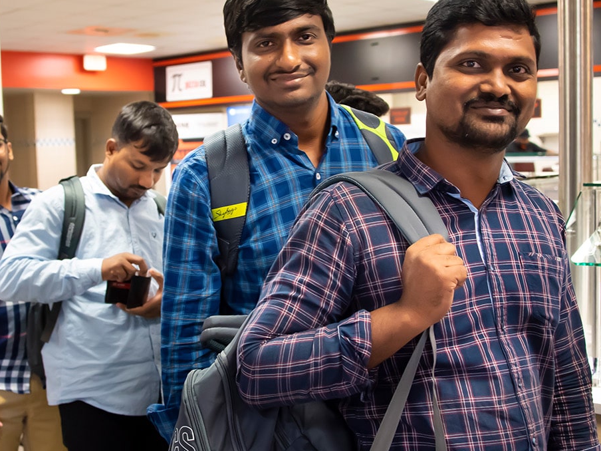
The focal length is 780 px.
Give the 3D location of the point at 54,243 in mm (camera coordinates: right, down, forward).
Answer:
(-754, 56, 2332)

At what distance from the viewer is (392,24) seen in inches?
442

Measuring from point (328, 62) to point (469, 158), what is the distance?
42 centimetres

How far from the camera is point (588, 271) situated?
95.4 inches

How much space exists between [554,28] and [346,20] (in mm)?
2660

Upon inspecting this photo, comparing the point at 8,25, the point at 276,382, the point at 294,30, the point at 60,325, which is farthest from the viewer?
the point at 8,25

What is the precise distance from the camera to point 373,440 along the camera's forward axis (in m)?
1.19

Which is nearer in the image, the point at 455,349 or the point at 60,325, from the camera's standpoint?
the point at 455,349

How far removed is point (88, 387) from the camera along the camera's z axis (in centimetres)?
225

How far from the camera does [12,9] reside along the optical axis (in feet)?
29.0

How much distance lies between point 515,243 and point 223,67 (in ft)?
40.0

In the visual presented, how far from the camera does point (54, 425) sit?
2576 mm

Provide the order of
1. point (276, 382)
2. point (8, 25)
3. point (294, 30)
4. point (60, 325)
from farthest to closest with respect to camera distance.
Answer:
point (8, 25)
point (60, 325)
point (294, 30)
point (276, 382)

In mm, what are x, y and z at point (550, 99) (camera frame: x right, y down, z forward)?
(3098, -1569, 10046)

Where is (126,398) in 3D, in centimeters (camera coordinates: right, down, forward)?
(-52, 51, 227)

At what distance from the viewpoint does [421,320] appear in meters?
1.10

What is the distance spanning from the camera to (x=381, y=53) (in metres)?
11.3

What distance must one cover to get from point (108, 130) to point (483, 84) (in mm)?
15727

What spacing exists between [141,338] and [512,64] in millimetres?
1484

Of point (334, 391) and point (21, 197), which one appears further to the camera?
point (21, 197)

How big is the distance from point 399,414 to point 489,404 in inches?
5.4

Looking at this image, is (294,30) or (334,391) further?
(294,30)

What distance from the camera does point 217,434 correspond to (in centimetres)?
118
